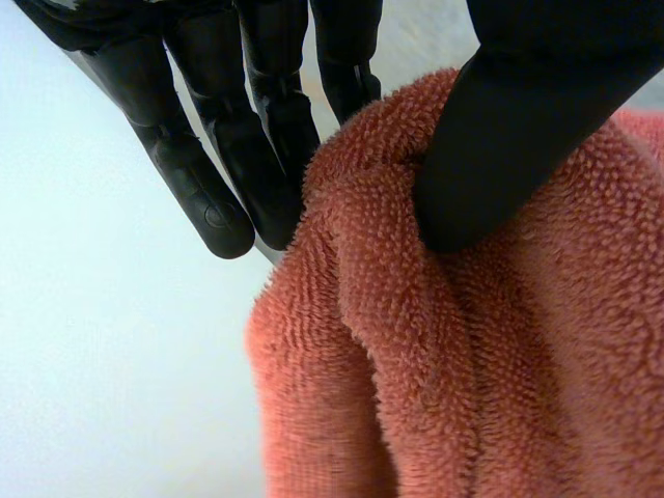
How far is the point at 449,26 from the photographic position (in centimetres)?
49.2

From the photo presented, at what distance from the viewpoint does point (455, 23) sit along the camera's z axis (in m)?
0.490

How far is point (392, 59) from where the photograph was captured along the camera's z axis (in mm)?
517
